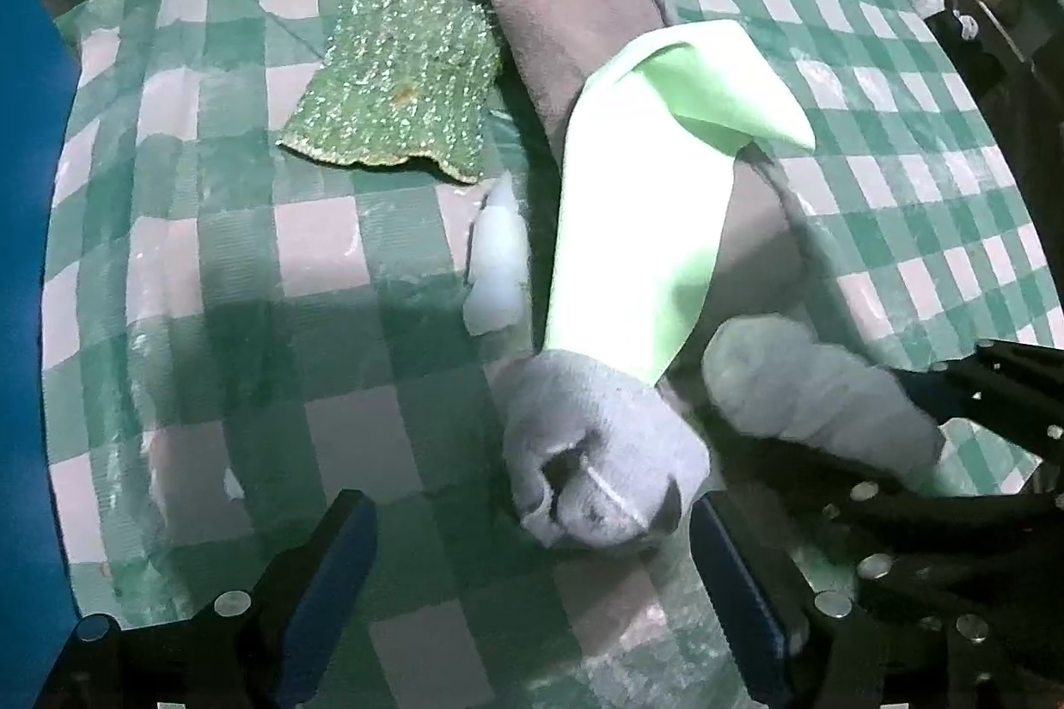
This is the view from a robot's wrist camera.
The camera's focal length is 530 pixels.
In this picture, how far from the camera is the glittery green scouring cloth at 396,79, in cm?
Looks like 17.5 cm.
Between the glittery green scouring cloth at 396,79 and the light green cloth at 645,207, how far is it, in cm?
Looks like 10.5 cm.
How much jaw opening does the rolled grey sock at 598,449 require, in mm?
It measures about 54 mm.
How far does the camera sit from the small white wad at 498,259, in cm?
About 17.2 cm from the camera.
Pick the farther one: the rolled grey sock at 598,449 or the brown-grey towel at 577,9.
The brown-grey towel is further away.
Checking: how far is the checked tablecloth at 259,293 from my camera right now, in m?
The depth is 0.153 m.
